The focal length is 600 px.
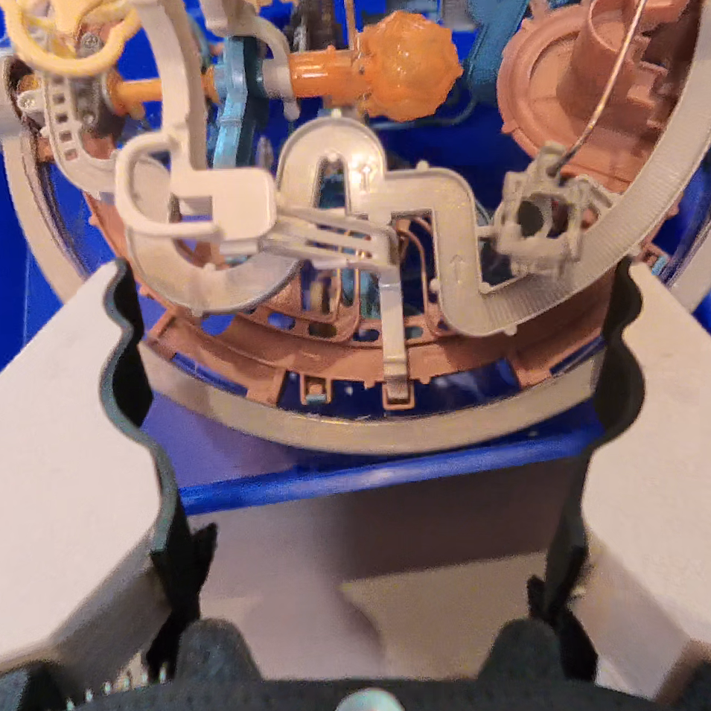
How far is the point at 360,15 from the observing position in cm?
17.8

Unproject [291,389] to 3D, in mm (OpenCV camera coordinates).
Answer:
(-16, 7, 154)

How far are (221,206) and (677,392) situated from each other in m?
0.083

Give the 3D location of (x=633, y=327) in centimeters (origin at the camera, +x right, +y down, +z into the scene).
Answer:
(4.8, -0.6, 10.2)

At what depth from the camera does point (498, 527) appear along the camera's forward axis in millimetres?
231

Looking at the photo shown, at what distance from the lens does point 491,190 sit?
0.649ft

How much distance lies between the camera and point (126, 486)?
78mm

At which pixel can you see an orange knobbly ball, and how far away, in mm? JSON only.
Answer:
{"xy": [407, 63], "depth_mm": 152}

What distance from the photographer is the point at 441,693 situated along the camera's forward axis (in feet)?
0.177

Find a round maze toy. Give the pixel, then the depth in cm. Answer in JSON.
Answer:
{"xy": [356, 94], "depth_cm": 15.3}

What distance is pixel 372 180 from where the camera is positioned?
5.10 inches

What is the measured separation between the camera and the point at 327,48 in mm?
150

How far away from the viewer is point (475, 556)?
230 mm
